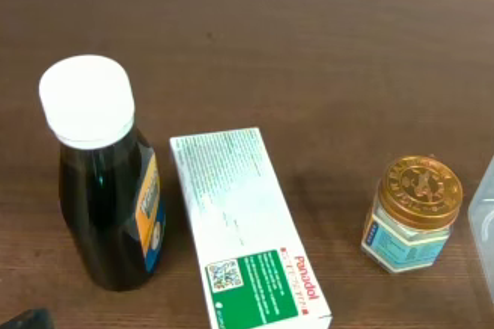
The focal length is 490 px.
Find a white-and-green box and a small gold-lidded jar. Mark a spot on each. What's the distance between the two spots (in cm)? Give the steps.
White-and-green box: at (249, 245), depth ~ 22.8 cm
Small gold-lidded jar: at (413, 213), depth ~ 22.7 cm
Gap in the image plane ~ 7.7 cm
Depth gap = 22.8 - 22.7 = 0.1 cm
Straight-line distance = sqrt(gap in the image plane**2 + depth gap**2) = sqrt(7.7**2 + 0.1**2) = 7.7 cm
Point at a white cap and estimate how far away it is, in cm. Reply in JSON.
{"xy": [89, 101], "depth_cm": 17.1}
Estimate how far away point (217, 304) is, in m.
0.208
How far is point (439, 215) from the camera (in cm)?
22.7
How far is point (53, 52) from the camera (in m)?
0.357
